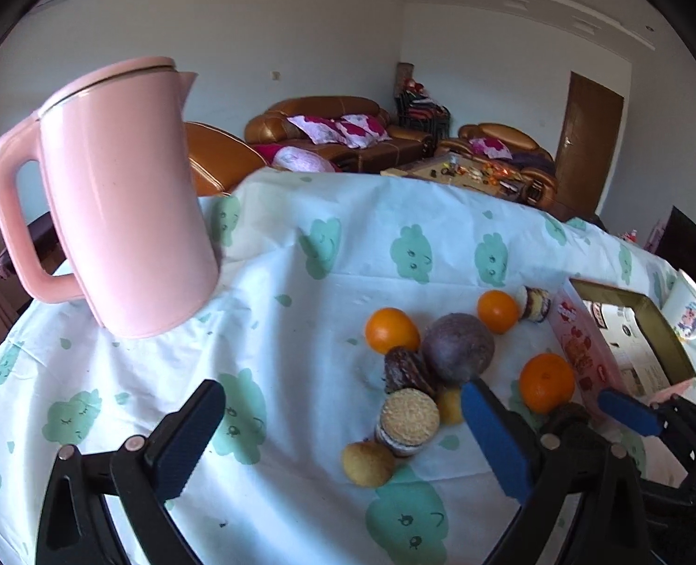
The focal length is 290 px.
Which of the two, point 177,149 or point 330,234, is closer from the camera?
point 177,149

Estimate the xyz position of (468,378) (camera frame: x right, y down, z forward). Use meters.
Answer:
(0.076, 0.059, 0.161)

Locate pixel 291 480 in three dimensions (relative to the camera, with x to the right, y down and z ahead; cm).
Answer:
(-3.0, 10.4, 12.2)

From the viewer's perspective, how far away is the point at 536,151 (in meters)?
2.88

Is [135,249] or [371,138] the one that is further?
[371,138]

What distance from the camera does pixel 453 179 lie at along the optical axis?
1.65 m

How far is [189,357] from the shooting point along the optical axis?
185mm

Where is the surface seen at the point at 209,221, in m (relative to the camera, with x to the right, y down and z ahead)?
(-0.156, -0.071, 0.292)

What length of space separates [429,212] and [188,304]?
25.9 cm

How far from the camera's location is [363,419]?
0.16m

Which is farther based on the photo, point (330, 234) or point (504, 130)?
point (504, 130)

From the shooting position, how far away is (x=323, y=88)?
268.9 centimetres

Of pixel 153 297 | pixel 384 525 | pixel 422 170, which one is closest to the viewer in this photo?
pixel 384 525

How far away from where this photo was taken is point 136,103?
0.12 metres

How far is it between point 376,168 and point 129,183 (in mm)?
2450

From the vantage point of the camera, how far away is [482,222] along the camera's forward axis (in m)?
0.29

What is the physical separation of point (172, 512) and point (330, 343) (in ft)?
0.52

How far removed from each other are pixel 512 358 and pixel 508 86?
14.796ft

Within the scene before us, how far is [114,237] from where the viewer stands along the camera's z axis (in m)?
0.15

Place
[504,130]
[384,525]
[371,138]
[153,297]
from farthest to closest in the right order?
[504,130] > [371,138] > [153,297] > [384,525]

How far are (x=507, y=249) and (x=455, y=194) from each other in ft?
0.29

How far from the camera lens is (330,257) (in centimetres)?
27.2

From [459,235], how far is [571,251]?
0.558 ft
